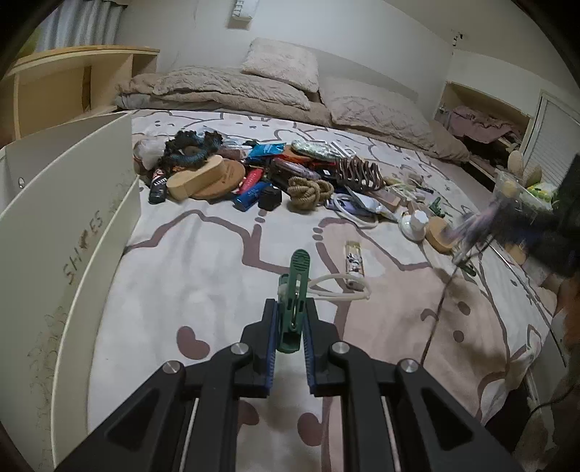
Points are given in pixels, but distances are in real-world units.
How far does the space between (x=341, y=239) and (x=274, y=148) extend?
0.25 m

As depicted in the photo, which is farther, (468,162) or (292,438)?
(468,162)

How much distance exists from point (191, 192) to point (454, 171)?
123.4 cm

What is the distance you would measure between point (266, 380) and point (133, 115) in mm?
871

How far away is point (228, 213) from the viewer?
275 millimetres

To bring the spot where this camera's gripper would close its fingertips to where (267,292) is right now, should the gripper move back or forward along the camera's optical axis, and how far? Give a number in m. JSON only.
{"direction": "forward", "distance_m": 0.064}

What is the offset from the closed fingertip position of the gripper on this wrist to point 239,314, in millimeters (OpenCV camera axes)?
(-38, 18, 41)

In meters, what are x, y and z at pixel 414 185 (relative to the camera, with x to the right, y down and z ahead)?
(0.359, -0.180, 0.538)

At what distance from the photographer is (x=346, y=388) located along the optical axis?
0.195ft

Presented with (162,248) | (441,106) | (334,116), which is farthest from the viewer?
(441,106)

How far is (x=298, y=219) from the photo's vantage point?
29.7 centimetres

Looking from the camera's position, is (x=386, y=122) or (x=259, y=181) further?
(x=386, y=122)

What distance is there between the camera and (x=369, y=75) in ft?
3.34

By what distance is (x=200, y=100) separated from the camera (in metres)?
0.67

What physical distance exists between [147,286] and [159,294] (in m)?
0.01

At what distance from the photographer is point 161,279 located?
17.3cm

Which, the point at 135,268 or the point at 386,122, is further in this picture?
the point at 386,122

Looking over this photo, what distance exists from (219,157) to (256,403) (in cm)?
30.6

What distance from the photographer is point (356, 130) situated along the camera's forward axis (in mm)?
875

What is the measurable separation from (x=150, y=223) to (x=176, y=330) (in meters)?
0.14

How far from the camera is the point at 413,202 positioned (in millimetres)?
403

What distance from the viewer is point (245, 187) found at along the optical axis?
0.32 m

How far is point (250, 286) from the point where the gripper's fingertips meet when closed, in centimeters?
7.3

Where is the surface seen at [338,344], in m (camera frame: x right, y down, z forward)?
(0.019, 0.036, 0.077)

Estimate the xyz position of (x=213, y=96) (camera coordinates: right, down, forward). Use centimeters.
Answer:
(-28.4, -58.7, 67.8)

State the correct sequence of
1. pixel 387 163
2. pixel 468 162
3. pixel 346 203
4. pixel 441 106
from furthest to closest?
pixel 441 106, pixel 468 162, pixel 387 163, pixel 346 203

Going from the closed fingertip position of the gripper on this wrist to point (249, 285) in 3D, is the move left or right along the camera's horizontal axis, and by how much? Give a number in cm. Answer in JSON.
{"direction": "left", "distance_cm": 3.3}
